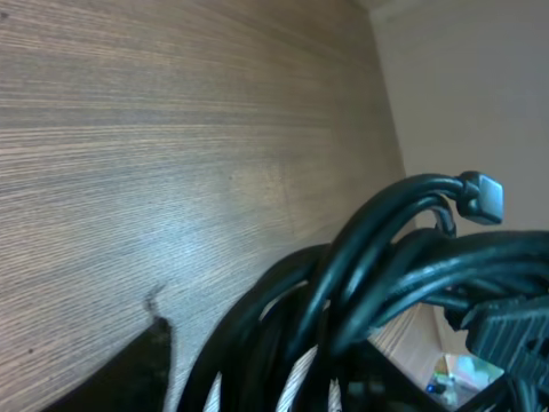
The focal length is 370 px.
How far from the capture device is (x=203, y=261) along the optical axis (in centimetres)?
34.0

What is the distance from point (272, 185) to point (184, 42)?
181mm

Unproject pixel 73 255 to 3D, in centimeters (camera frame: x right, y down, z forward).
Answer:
(-13.9, 3.4, 24.9)

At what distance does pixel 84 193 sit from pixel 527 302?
262mm

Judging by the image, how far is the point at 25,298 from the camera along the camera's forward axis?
0.22 m

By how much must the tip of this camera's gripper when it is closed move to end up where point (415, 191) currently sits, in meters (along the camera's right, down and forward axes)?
(0.047, -0.038, 0.016)

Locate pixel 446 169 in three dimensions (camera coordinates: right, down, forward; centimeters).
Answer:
(36.0, -7.6, 79.4)

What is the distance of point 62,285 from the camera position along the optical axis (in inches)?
9.44

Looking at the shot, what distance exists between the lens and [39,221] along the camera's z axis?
0.768 ft

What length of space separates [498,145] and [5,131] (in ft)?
2.60

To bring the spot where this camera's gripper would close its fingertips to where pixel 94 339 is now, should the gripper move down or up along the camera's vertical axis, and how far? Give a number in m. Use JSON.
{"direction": "down", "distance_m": 0.059}

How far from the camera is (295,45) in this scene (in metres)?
0.54

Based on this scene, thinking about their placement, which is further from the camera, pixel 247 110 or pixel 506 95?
pixel 506 95

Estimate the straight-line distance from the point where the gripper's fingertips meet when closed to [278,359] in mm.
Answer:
9

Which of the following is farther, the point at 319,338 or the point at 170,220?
the point at 170,220

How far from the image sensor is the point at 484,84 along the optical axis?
28.58 inches

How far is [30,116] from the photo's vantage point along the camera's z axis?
0.24 metres

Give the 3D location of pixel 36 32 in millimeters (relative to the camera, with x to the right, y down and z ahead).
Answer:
(-167, -121, 249)

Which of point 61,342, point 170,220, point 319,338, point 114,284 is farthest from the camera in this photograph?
point 170,220

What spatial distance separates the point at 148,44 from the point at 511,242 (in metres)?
0.32

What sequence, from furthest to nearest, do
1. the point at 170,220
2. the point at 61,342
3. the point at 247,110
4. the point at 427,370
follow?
the point at 427,370 → the point at 247,110 → the point at 170,220 → the point at 61,342

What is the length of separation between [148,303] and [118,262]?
4.1 cm

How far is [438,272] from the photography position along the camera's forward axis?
105mm

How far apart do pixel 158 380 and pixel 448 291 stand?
0.09 meters

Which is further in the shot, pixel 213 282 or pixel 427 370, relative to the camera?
pixel 427 370

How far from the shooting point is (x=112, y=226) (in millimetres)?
274

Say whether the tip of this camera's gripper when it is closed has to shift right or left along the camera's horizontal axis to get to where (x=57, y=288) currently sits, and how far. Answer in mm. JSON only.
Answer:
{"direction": "left", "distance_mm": 138}
